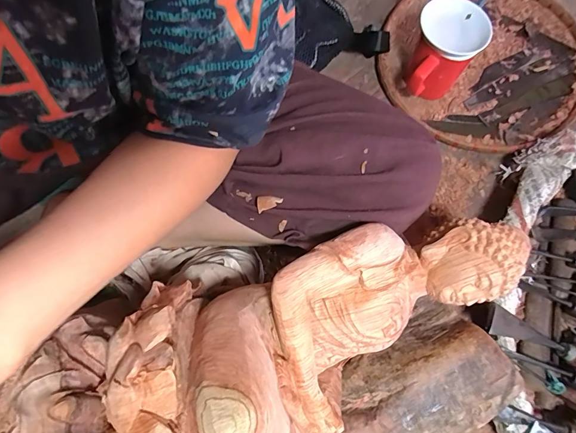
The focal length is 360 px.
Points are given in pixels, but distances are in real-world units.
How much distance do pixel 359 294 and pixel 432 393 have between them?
13.3cm

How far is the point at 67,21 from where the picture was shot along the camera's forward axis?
179 millimetres

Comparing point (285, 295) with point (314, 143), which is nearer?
point (285, 295)

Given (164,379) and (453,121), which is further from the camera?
(453,121)

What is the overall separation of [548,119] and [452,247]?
37.3 cm

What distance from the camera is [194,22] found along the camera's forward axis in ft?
0.65

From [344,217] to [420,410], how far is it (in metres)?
0.19

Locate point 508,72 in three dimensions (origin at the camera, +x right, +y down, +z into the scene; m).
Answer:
(0.337, -0.219, 0.537)

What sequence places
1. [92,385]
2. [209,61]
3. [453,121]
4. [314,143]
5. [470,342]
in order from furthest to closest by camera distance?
[453,121] > [470,342] > [314,143] > [92,385] > [209,61]

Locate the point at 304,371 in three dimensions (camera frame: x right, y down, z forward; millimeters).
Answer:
(12, 105, 245)

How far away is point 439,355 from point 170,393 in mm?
248

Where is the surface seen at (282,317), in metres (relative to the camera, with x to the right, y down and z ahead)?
(-0.003, 0.070, 0.253)

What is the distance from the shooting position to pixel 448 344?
336 mm

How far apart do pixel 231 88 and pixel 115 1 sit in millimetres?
74

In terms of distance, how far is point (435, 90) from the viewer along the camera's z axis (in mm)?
562

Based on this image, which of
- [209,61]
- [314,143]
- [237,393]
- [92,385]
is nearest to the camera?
[237,393]

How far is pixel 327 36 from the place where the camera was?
1.652 feet

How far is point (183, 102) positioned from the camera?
0.784ft

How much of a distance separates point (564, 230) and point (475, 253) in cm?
20.0

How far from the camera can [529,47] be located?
21.76 inches

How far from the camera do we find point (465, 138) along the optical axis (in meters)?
0.50

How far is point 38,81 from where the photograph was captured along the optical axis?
0.663 ft

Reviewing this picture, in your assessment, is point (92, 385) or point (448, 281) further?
point (448, 281)
